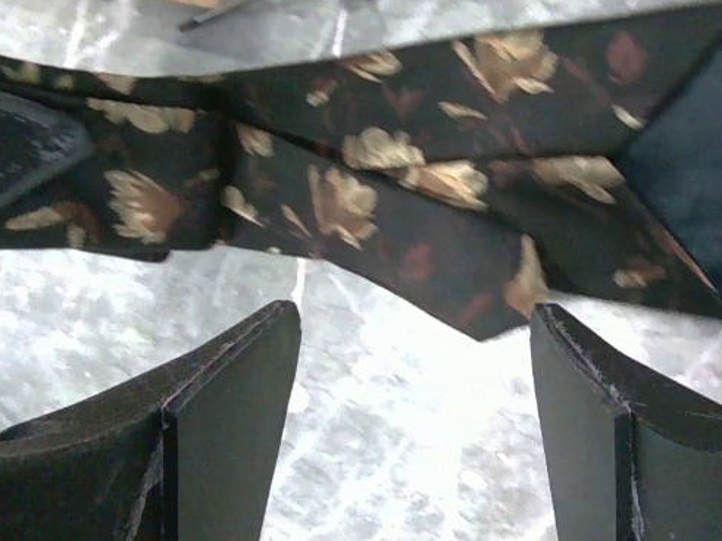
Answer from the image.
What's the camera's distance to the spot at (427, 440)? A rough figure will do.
22 cm
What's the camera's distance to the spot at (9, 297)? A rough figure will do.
37 cm
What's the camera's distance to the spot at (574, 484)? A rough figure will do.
10 cm
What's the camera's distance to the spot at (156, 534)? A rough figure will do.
8 cm
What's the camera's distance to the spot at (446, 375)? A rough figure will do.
22 cm
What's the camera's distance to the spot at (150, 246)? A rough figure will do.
24 cm
